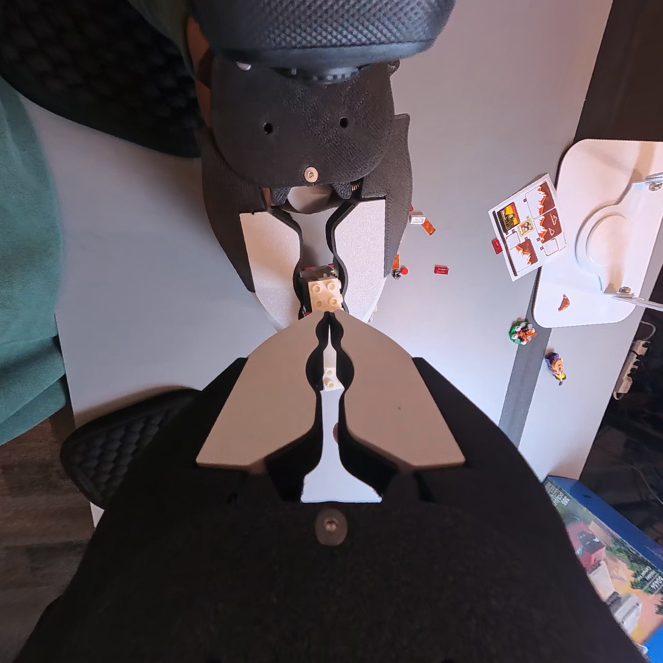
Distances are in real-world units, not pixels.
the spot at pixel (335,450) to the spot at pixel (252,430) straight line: 13.8 inches
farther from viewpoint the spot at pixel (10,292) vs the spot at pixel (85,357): the spot at pixel (85,357)
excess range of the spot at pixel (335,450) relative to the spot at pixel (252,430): 12.6 inches
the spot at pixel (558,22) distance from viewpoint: 11.3 inches
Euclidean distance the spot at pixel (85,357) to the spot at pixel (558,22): 24.0 inches
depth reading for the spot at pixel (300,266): 12.4 inches
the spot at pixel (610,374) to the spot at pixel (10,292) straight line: 28.6 inches
